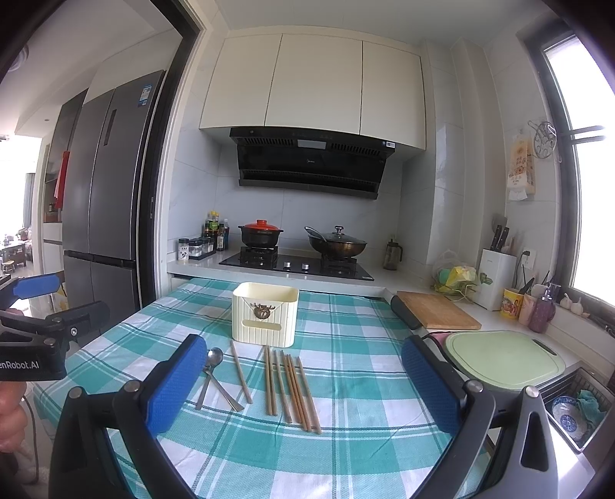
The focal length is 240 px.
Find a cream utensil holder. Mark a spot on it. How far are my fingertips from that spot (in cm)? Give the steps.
Where the fingertips would meet: pixel (305, 330), depth ≈ 12.9 cm
Cream utensil holder: pixel (263, 309), depth ≈ 54.3 cm
Forward = object depth - fingertip depth = 54.3 - 12.9 = 41.4 cm
Right of the fingertips ≈ -9.3 cm
Down from the fingertips ≈ 6.6 cm
Distance = √(forward² + right² + down²) = √(41.4² + (-9.3)² + 6.6²) = 42.9 cm
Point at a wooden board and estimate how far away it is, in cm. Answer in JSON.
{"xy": [436, 312], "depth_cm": 66.8}
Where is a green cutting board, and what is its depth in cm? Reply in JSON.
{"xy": [487, 362], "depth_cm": 37.3}
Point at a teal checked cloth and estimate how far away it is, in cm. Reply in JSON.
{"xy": [381, 442], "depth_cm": 28.3}
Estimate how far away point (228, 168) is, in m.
1.471
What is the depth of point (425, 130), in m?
1.031
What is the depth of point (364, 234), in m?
1.531
